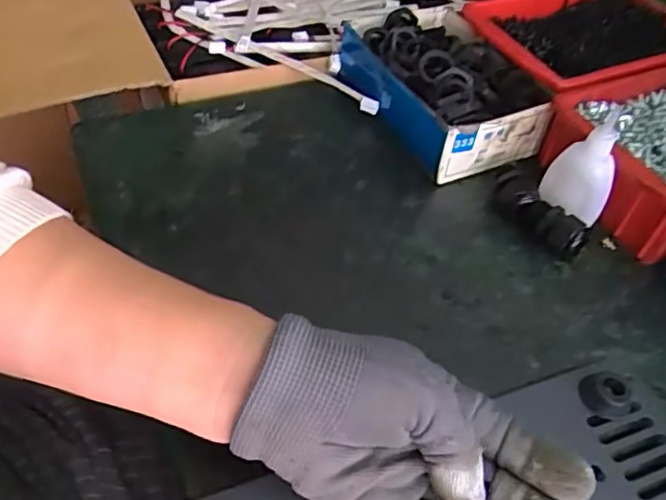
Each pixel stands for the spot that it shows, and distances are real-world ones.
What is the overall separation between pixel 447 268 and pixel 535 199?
0.270ft

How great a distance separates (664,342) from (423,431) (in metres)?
0.220

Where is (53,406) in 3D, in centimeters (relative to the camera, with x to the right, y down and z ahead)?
(-19.9, 11.1, 43.6)

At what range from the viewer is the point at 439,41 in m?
0.511

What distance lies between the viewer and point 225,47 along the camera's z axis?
1.763 ft

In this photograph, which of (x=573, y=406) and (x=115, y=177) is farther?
(x=115, y=177)

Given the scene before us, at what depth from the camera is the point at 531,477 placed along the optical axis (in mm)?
267

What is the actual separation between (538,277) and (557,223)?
40 millimetres

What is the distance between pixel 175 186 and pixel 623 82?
1.147ft

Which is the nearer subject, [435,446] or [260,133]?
[435,446]

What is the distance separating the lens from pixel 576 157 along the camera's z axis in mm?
411

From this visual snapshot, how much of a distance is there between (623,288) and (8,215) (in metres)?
0.374

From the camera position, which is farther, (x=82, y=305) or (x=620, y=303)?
(x=620, y=303)

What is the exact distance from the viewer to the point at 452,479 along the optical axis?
0.827 feet

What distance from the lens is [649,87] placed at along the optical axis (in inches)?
19.58

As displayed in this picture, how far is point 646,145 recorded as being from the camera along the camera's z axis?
45.5cm

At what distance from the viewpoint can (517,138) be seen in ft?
1.529

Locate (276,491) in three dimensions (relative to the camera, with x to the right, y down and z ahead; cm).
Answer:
(-2.6, 11.0, 28.3)

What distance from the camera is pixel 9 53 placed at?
0.499m

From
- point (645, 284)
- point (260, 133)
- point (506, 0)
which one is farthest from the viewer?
point (506, 0)

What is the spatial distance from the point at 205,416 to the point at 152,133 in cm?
27.2

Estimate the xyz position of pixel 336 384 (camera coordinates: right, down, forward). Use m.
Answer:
(0.001, 0.053, 0.246)

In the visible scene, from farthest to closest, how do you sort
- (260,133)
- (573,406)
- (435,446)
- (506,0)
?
(506,0) → (260,133) → (573,406) → (435,446)
